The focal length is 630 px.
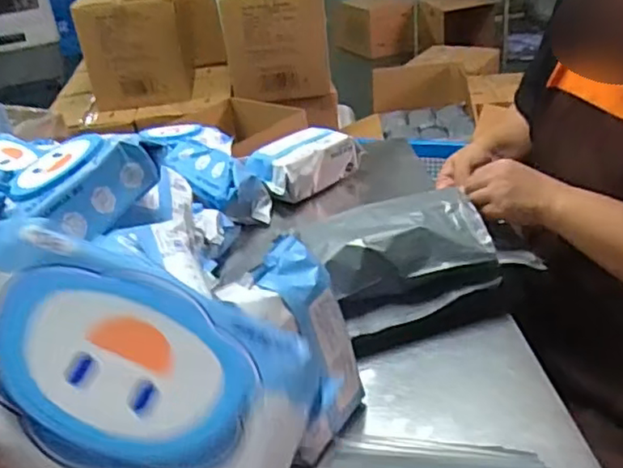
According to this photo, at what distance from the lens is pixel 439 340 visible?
701 millimetres

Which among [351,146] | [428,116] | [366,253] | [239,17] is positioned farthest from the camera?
[428,116]

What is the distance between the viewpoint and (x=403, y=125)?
2.133 m

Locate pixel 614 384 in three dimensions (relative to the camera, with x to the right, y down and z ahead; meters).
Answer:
(0.339, 0.168, 0.704)

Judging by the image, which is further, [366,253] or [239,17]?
[239,17]

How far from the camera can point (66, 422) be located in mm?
261

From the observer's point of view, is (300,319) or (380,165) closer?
(300,319)

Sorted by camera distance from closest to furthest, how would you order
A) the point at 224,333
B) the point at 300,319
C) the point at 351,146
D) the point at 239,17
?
the point at 224,333 < the point at 300,319 < the point at 351,146 < the point at 239,17

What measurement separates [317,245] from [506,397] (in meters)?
0.253

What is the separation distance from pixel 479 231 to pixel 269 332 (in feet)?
1.519

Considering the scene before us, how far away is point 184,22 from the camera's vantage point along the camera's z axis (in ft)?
6.802

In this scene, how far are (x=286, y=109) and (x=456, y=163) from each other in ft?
4.118

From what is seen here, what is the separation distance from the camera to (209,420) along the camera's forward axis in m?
0.279

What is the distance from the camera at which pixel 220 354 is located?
291 mm

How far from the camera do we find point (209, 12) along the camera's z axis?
7.001 ft

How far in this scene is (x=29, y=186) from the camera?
61.6cm

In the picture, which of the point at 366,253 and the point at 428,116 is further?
the point at 428,116

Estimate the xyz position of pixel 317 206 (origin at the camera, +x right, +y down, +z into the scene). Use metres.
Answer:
(0.010, -0.044, 1.014)

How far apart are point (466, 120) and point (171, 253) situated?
1.670 metres

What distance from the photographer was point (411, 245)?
70.5 cm

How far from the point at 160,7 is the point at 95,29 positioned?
213 mm

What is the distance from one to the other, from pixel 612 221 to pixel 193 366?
0.549 m

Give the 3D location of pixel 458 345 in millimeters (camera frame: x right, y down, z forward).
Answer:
(161, 122, 691)
